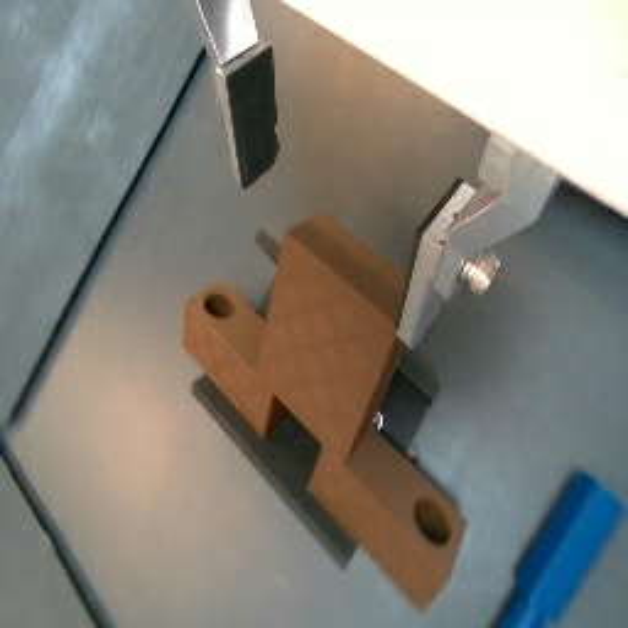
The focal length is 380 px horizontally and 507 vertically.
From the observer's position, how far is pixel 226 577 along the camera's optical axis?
25.0cm

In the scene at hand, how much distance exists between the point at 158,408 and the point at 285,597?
13.4cm

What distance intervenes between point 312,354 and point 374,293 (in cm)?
3.9

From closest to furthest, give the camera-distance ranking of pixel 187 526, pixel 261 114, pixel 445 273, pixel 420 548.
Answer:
pixel 445 273 → pixel 261 114 → pixel 420 548 → pixel 187 526

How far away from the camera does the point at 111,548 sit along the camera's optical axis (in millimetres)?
278

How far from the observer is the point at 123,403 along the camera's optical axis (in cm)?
29.3

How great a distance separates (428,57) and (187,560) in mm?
272

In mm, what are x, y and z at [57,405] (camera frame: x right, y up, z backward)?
(-205, -57, -312)

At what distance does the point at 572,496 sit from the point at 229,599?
205 millimetres

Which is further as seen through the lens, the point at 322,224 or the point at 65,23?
the point at 65,23

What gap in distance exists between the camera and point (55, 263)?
1.006 ft

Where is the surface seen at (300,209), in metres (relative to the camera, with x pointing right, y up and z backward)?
(-0.005, 0.056, -0.274)

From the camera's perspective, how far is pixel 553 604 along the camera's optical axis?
18.2cm

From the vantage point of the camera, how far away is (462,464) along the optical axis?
0.220 meters

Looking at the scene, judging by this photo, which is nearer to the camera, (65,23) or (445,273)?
(445,273)

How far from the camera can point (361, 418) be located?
0.570 ft

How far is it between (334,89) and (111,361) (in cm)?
23.4

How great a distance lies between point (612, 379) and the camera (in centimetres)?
20.5

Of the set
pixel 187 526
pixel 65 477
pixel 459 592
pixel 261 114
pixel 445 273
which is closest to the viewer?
pixel 445 273

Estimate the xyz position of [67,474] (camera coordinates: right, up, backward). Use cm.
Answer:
(-18.9, -9.5, -29.9)

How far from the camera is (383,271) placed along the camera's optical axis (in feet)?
0.563

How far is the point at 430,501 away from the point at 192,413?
0.167m

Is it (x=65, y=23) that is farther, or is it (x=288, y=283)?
(x=65, y=23)
